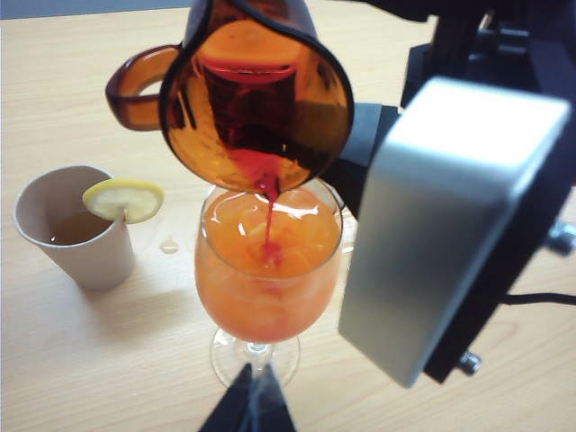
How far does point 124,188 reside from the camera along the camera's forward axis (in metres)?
0.286

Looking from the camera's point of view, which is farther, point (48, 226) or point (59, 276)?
point (59, 276)

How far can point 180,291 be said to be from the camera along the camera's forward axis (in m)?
0.369

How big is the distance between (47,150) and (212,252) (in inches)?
14.16

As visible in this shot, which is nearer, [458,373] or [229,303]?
[229,303]

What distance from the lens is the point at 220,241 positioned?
0.184 m

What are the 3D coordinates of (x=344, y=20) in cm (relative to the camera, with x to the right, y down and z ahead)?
(7.8, -31.8, 66.3)

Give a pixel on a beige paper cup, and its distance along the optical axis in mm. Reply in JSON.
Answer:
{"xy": [79, 225], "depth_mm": 352}

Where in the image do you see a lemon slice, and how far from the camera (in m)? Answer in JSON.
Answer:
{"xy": [123, 199], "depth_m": 0.294}

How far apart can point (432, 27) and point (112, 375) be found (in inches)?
26.68

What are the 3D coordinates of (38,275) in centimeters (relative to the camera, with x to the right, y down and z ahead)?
(-22.7, 5.2, 36.2)

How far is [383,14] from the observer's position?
0.686 m

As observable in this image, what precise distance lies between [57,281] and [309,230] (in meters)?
0.280

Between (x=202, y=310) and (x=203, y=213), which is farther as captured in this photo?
(x=202, y=310)

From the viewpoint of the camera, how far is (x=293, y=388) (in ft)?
1.091

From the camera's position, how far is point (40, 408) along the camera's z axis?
304 millimetres

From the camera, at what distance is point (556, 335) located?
1.266ft

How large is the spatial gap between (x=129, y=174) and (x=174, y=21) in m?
0.296

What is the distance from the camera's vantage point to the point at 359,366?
0.348 m
